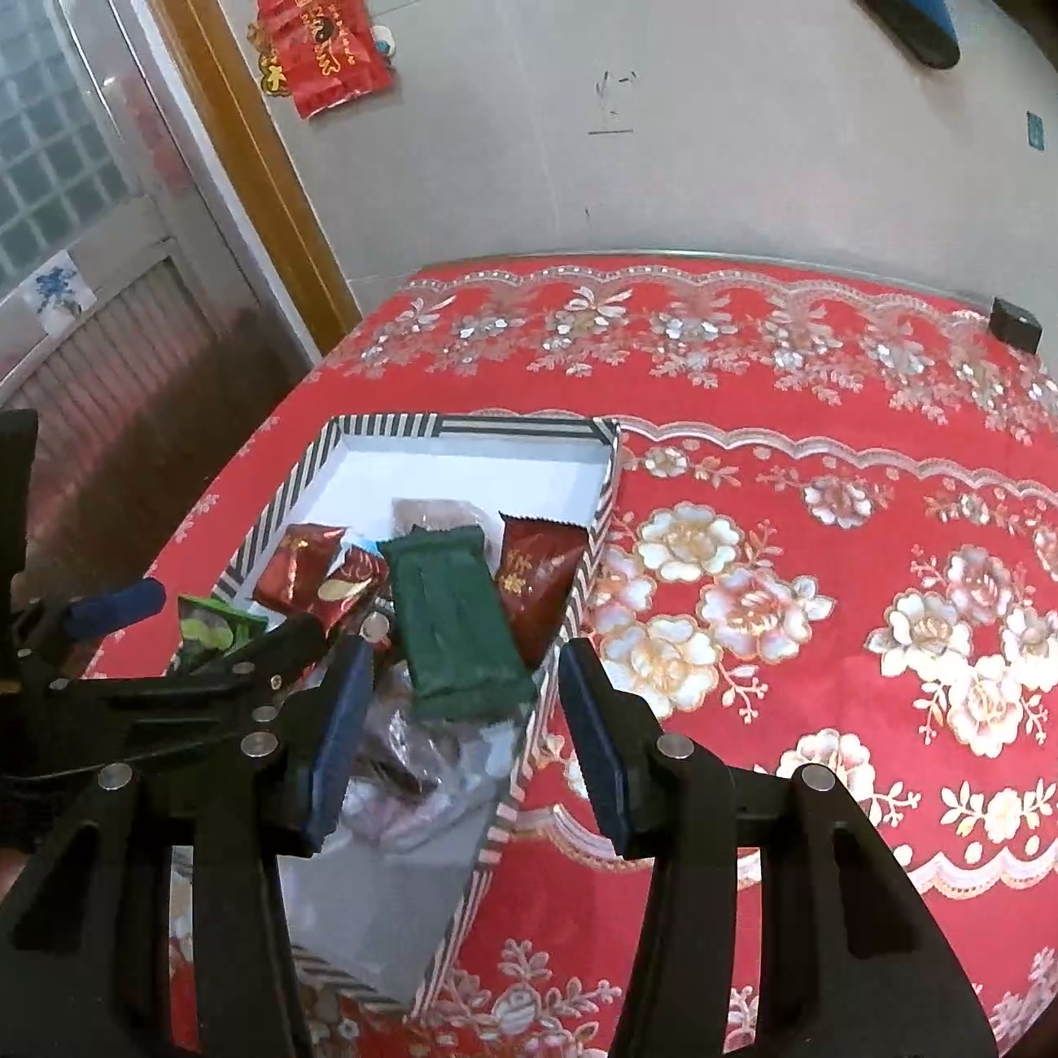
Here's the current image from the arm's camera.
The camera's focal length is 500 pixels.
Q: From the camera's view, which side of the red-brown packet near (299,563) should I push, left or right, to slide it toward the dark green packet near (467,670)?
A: left
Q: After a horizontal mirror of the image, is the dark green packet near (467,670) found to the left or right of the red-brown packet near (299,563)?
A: left
